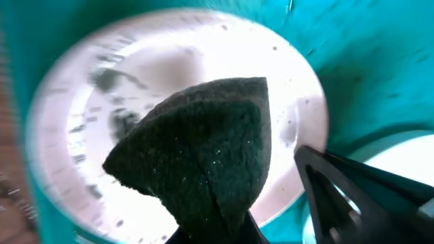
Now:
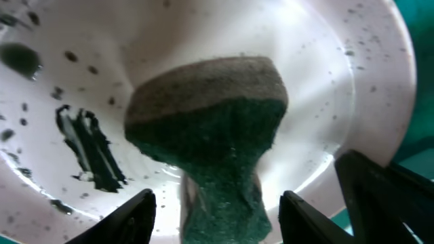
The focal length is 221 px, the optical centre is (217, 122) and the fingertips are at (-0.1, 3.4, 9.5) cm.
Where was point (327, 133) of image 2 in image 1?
[286, 133]
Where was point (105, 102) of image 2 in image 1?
[143, 107]
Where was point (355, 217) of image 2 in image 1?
[309, 194]
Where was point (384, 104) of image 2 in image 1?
[313, 109]
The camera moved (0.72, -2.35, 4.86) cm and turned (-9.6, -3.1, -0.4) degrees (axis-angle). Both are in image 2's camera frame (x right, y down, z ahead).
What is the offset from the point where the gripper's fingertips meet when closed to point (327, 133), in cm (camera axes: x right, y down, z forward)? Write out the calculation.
In image 1: (286, 133)
Lens distortion: small
Corrected for the turn = (286, 133) rotated by (9.6, 3.1, 0.4) degrees = (300, 96)
Parallax in y = 96 - 133 = -37 px
Pixels from centre = 96 - 122 = -26 px
Depth = (focal length * move down - pixels from centre * move ahead) / parallax = (221 * (-2.35) - (-26) * 4.86) / (-37) = (-519.35 - (-126.36)) / (-37) = -392.99 / (-37) = 10.6 cm
Right of the camera = (x - centre x) * depth / focal length = (327 - 217) * 10.6 / 221 = 5.3 cm
Down from the camera = (y - centre y) * depth / focal length = (133 - 122) * 10.6 / 221 = 0.5 cm
From the fingertips = (right, down, depth) - fingertips = (5.3, 0.5, 10.6) - (-0.1, 3.4, 9.5) = (5.4, -2.9, 1.1) cm
Between the fingers? no
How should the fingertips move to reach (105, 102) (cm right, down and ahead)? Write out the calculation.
In image 1: (143, 107)
Lens distortion: small
Corrected for the turn = (143, 107) rotated by (9.6, 3.1, 0.4) degrees = (155, 69)
Parallax in x = 155 - 105 = 50 px
Pixels from centre = 155 - 217 = -62 px
Depth = (focal length * move right - pixels from centre * move ahead) / parallax = (221 * 0.72 - (-62) * 4.86) / 50 = (159.12 - (-301.32)) / 50 = 460.44 / 50 = 9.2 cm
Right of the camera = (x - centre x) * depth / focal length = (105 - 217) * 9.2 / 221 = -4.7 cm
Down from the camera = (y - centre y) * depth / focal length = (102 - 122) * 9.2 / 221 = -0.8 cm
From the fingertips = (right, down, depth) - fingertips = (-4.7, -0.8, 9.2) - (-0.1, 3.4, 9.5) = (-4.6, -4.2, -0.3) cm
Between the fingers? no
